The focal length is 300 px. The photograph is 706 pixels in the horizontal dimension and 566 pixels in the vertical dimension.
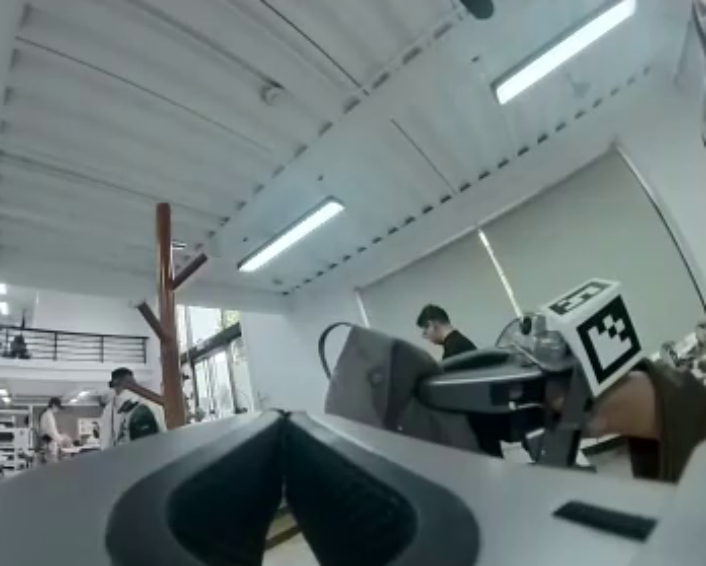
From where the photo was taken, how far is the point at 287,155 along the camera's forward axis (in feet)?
6.82

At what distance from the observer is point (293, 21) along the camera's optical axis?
1.21 m

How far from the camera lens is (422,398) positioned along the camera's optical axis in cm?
27.1

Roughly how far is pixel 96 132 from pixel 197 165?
71.3 cm

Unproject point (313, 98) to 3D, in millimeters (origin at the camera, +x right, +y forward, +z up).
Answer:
(-201, 1694, 1137)

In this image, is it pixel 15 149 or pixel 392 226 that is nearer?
pixel 15 149

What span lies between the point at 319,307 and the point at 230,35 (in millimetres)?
3437

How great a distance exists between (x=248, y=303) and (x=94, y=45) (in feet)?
10.72

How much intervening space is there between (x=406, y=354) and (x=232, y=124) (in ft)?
6.25

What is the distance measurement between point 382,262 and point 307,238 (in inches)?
42.35

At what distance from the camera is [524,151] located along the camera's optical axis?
10.122 feet

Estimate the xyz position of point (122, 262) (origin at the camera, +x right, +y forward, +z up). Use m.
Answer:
(-2.303, 2.520, 0.188)

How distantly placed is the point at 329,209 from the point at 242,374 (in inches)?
115.59

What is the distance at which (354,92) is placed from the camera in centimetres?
176.3

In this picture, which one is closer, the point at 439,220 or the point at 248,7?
the point at 248,7

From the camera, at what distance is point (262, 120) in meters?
1.72

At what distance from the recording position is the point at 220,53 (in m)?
1.22

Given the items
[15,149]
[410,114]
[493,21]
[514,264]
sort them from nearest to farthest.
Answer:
[15,149] → [493,21] → [410,114] → [514,264]

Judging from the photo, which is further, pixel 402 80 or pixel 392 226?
pixel 392 226

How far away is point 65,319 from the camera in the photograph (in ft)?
10.35

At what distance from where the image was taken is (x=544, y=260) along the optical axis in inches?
127.88

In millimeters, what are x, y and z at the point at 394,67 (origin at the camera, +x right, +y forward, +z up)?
(317, 1704, 1330)

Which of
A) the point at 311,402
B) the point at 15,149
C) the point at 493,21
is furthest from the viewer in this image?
the point at 311,402
